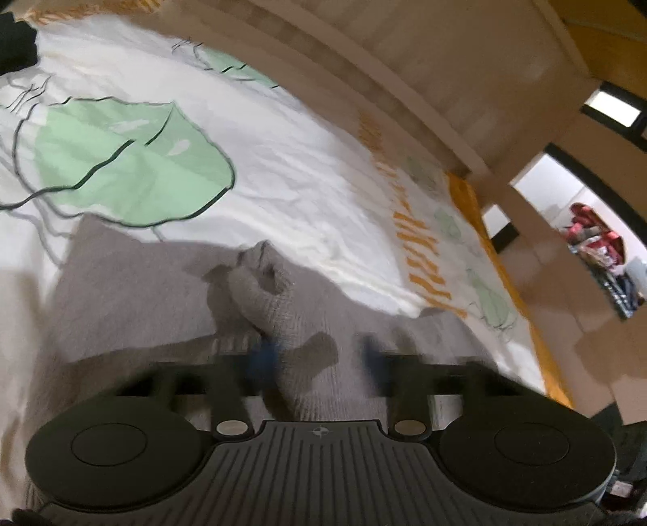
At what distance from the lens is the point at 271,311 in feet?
0.444

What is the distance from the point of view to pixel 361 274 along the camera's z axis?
309 millimetres

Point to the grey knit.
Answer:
(259,283)

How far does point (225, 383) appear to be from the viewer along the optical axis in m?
0.083

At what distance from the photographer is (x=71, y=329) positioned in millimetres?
91

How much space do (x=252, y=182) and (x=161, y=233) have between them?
13.8cm

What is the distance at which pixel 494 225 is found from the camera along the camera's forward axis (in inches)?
38.54

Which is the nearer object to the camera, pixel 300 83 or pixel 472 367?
pixel 472 367

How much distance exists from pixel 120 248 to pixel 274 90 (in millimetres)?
526

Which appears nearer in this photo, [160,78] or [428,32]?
[160,78]

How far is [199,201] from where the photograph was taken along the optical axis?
227mm

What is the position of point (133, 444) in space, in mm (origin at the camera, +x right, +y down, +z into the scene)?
(-42, 39, 49)

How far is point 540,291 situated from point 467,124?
0.679 meters

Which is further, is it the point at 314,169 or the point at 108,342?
the point at 314,169

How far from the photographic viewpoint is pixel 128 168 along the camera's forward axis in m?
0.190

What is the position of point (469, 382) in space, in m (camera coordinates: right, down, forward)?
(0.043, 0.032, 0.073)

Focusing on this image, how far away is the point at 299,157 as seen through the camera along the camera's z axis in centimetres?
41.0

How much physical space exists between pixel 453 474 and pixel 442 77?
1.155 metres
